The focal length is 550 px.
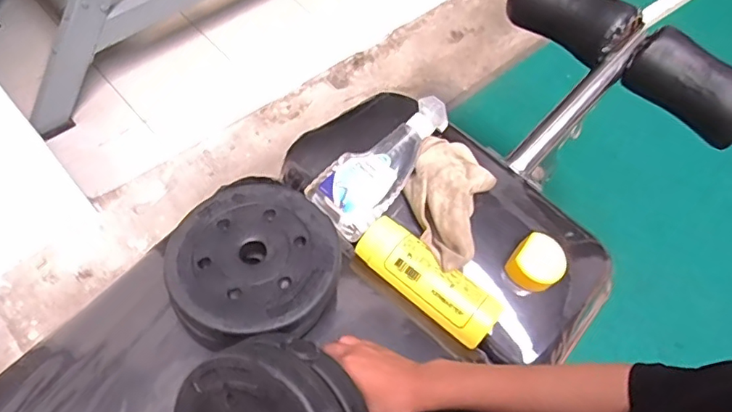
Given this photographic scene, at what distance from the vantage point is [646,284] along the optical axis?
1.481 meters

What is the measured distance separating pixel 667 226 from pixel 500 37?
0.778 m

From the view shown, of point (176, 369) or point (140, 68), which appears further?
point (140, 68)

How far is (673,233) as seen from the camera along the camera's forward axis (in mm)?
1499

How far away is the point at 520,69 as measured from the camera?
1723mm

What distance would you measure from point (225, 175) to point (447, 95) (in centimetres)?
72.4

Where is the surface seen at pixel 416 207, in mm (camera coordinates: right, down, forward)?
(64, 2, 699)

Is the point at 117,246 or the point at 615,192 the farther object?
the point at 615,192

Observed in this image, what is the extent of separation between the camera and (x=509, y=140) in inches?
69.60

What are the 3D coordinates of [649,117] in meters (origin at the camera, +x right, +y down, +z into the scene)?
(0.753, -0.234, 1.450)

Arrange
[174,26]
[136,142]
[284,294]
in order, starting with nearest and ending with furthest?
1. [284,294]
2. [136,142]
3. [174,26]

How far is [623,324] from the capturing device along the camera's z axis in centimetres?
147.1

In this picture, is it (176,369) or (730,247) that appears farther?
(730,247)

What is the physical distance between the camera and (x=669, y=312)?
146.1cm

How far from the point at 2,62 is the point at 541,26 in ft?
6.687

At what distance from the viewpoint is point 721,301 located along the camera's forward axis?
4.743 ft

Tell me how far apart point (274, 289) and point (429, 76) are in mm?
1277

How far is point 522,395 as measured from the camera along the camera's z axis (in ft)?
1.452

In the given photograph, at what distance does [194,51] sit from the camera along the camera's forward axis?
2.264m

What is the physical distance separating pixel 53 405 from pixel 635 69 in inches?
40.27

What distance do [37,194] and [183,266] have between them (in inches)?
34.69

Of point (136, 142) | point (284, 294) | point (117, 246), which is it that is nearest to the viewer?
point (284, 294)

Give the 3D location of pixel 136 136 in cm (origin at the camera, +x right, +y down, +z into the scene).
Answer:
(-81.7, -24.9, 194.0)
